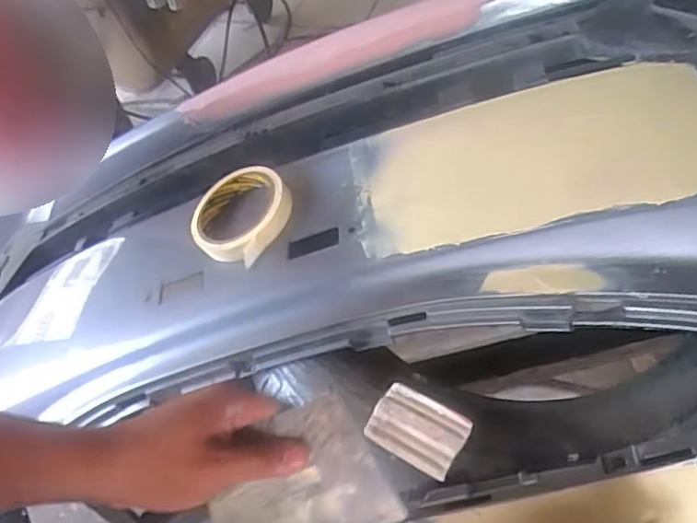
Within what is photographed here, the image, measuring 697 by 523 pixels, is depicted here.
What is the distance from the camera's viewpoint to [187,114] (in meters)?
0.81

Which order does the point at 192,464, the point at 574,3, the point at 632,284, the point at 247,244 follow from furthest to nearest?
the point at 574,3, the point at 247,244, the point at 632,284, the point at 192,464

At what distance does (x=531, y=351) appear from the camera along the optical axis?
678mm

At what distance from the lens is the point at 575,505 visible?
413 mm

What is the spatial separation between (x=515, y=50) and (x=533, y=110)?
124 millimetres

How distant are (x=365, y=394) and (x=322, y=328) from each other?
6.4 centimetres

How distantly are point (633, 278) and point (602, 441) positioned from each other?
0.404 ft

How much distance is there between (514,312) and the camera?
474mm

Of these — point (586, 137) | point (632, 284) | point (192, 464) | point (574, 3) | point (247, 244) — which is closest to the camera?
point (192, 464)

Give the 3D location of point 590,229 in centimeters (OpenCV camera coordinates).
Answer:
(18.1, -2.4, 46.2)

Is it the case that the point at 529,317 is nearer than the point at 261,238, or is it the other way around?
the point at 529,317

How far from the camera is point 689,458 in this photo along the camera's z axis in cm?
40.5

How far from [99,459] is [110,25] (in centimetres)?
194.2

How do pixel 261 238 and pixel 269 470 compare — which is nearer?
pixel 269 470

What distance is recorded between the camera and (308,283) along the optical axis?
1.771 ft

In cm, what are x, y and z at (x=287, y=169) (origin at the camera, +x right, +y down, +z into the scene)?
(-5.9, -8.9, 61.6)

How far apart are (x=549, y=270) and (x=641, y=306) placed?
0.07 m

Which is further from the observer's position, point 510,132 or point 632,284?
point 510,132

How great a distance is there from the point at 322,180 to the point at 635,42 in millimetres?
328

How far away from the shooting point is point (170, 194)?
74.4 centimetres

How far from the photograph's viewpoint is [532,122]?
0.54 meters

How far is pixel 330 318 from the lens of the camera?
516 mm

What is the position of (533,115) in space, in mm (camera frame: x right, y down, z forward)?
(161, -127, 539)
